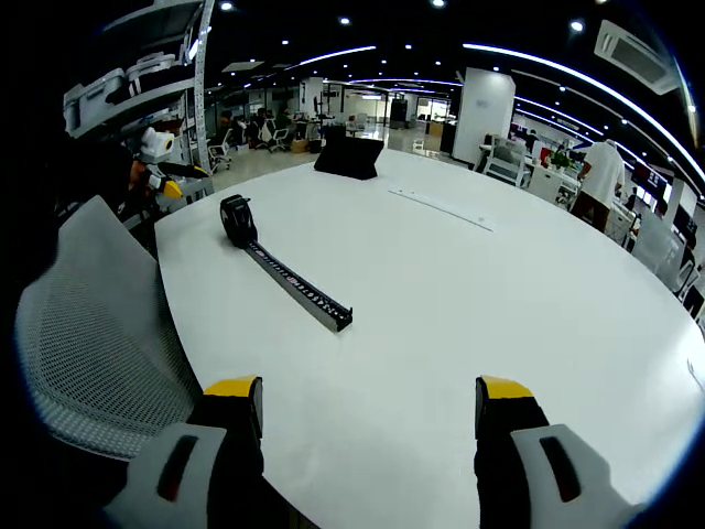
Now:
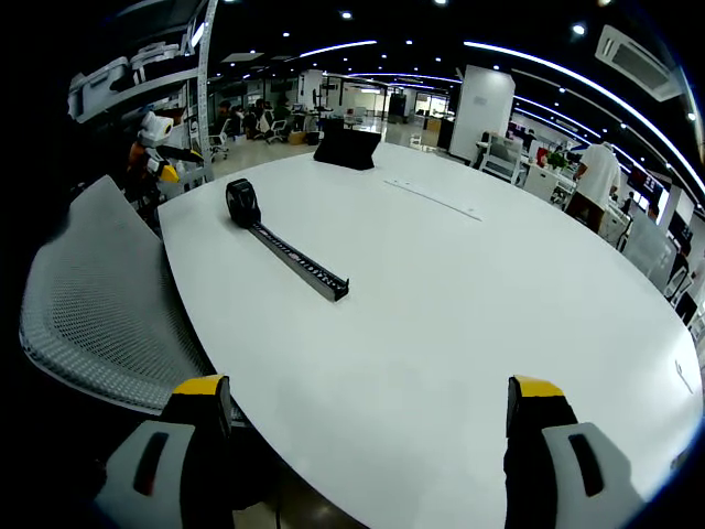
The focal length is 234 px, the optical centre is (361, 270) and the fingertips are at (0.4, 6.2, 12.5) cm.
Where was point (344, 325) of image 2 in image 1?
[348, 357]
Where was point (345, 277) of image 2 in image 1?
[348, 305]
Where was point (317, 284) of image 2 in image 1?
[318, 313]
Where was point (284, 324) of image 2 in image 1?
[283, 359]
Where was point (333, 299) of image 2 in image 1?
[336, 329]
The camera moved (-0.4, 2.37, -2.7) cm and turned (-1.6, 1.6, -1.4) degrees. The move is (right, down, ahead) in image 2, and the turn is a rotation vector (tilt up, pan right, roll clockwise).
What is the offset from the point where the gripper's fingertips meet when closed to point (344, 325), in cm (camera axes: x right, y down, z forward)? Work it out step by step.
Same point in image 1: (348, 357)
Lens distortion: too large to triangulate
Depth: about 26.7 cm
Right of the camera = (x - centre x) * depth / focal length = (344 - 361) * 26.7 / 234 = -1.9 cm
Down from the camera = (y - centre y) * depth / focal length = (325 - 270) * 26.7 / 234 = 6.3 cm
Offset = (right, down, depth) - fingertips = (-1.9, 6.3, 26.7) - (0.4, 6.2, 12.5) = (-2.3, 0.1, 14.2) cm
Between the fingers? no
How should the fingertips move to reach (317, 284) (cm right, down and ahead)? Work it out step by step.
Same point in image 1: (318, 313)
Lens distortion: small
Corrected for the turn = (318, 313) rotated by (1.6, -1.6, 1.4) degrees = (310, 305)
Shift in y = 305 - 284 = 21 px
Pixels from centre = 305 - 270 = 35 px
Depth = (focal length * move down - pixels from centre * move ahead) / shift = (234 * 2.37 - 35 * (-2.7)) / 21 = (554.58 - (-94.5)) / 21 = 649.08 / 21 = 30.9 cm
Right of the camera = (x - centre x) * depth / focal length = (317 - 361) * 30.9 / 234 = -5.8 cm
Down from the camera = (y - centre y) * depth / focal length = (284 - 270) * 30.9 / 234 = 1.8 cm
Offset = (right, down, depth) - fingertips = (-5.8, 1.8, 30.9) - (0.4, 6.2, 12.5) = (-6.2, -4.4, 18.4) cm
Between the fingers? no
